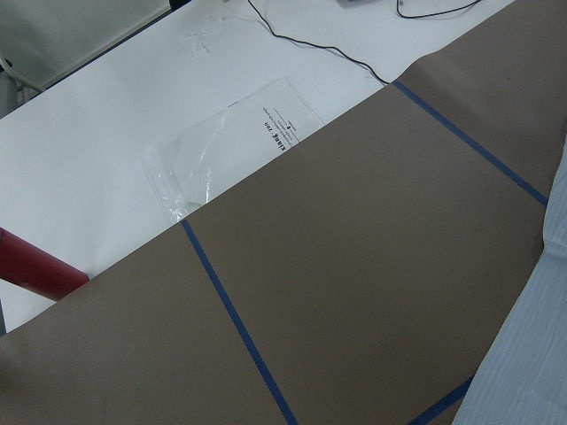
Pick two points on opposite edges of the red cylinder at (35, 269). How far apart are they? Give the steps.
True size: about 6.2 cm
Opposite edges: (25, 289), (45, 253)
Size in the image = sqrt((45 - 25)^2 + (289 - 253)^2) = 41 px
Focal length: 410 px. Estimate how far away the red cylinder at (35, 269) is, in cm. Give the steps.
Depth = focal length * true size / size in the image = 410 * 6.2 / 41 = 62.0 cm
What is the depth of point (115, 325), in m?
0.575
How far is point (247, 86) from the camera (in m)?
0.887
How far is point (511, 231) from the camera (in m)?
0.503
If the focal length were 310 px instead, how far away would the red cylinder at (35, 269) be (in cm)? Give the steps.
Depth = focal length * true size / size in the image = 310 * 6.2 / 41 = 46.9 cm
